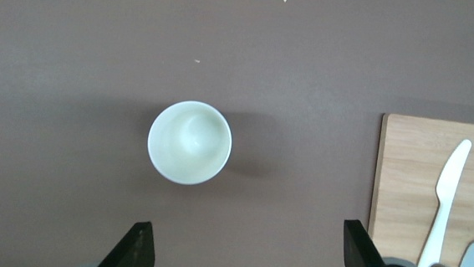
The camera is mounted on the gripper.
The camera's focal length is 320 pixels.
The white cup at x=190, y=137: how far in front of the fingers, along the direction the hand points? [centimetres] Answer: Roughly 20.2 cm
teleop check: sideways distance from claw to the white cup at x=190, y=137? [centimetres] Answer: 7.6 cm left
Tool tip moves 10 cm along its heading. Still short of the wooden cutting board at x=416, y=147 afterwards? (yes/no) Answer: Yes
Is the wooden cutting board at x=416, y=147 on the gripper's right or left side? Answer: Right
